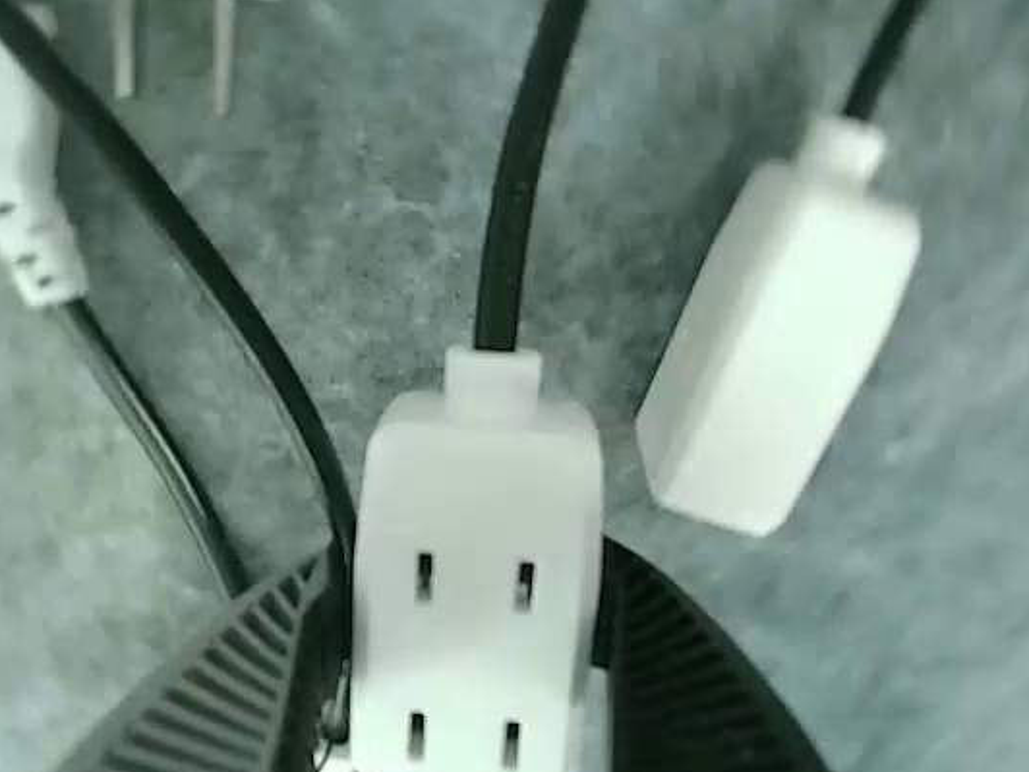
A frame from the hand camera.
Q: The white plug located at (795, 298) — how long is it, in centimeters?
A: 5.7 centimeters
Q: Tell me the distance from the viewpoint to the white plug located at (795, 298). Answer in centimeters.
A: 11.5 centimeters
